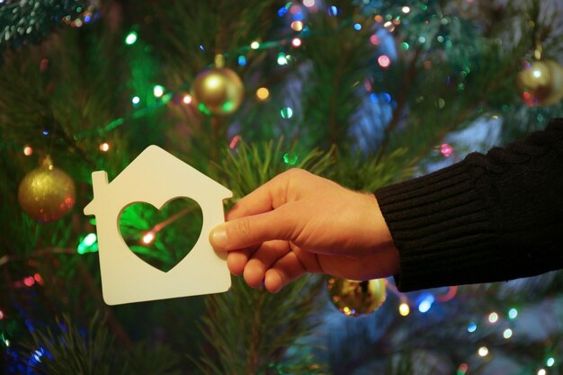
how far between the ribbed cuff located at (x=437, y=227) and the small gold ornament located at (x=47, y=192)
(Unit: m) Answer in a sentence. My estimate is 0.314 meters.
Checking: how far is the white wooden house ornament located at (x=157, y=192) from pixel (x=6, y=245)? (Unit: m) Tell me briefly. Around 0.205 meters, point to point.
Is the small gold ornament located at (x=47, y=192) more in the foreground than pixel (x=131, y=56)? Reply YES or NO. YES.
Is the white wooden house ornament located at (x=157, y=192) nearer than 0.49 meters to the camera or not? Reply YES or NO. NO.
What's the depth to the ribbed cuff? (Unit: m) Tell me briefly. 0.731 meters.
